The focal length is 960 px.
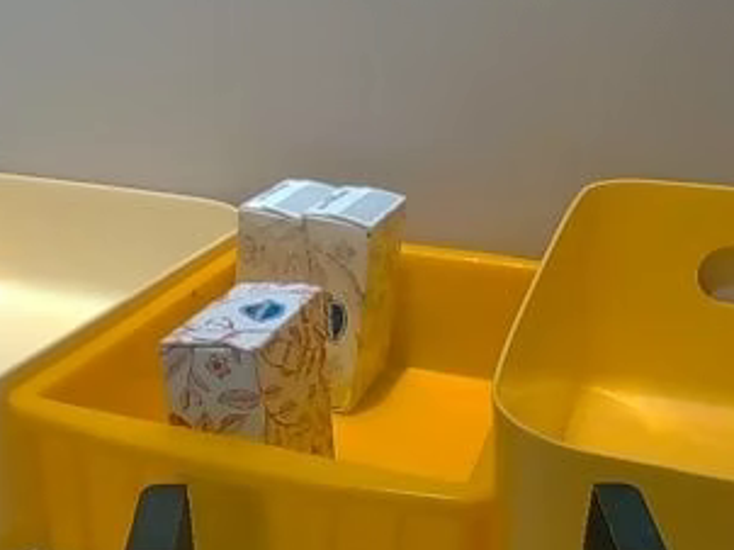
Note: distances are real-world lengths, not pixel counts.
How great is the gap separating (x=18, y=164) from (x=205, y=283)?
226mm

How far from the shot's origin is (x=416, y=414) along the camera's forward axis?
48.7cm

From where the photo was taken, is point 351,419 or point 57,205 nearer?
point 351,419

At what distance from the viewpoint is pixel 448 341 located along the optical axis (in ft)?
1.72

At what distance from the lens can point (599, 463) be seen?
22.2 cm

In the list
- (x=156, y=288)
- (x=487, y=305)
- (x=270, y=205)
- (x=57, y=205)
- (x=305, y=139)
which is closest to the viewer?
(x=156, y=288)

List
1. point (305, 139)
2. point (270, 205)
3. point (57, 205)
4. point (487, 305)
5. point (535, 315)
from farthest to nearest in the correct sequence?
point (57, 205), point (305, 139), point (487, 305), point (270, 205), point (535, 315)

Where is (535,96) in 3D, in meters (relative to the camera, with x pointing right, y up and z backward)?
(0.086, 0.091, -0.496)

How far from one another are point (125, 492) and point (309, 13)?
0.971 feet

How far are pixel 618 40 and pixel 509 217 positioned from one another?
0.345 feet

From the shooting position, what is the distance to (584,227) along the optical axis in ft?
1.53

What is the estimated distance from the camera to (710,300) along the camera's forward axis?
1.607 ft

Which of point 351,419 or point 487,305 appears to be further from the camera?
point 487,305

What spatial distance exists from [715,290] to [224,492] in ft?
0.97

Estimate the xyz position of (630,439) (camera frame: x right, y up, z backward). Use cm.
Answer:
(13.0, -8.1, -47.1)

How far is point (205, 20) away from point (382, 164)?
5.09 inches

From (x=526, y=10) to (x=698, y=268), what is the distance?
15.6 centimetres

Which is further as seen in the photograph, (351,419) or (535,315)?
(351,419)

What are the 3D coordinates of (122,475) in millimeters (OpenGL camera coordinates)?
(-85, -70, -325)

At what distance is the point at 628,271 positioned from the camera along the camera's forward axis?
0.50 m

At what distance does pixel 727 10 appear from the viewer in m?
0.46

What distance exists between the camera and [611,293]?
1.639 ft

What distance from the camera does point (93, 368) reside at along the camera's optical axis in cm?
37.7
